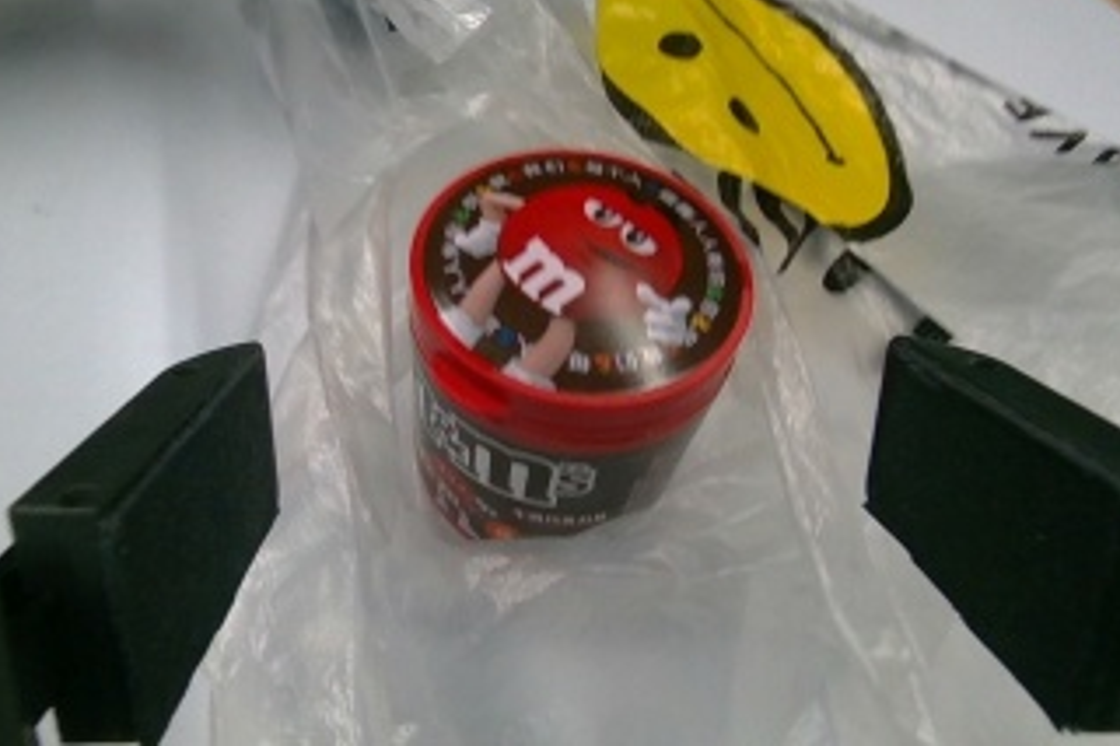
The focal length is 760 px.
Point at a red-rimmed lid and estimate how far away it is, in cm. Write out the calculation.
Position in the image: (582, 285)
Endpoints: (414, 301), (750, 301)
Span in the image = 750 - 414 = 336 px
Physical span ~ 6.1 cm
Depth = focal length * physical span / span in the image = 760 * 6.1 / 336 = 13.8 cm
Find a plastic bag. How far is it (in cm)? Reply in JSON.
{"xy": [726, 621], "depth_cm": 17.7}
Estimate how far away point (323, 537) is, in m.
0.183
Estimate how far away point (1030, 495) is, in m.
0.074
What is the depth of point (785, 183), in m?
0.192
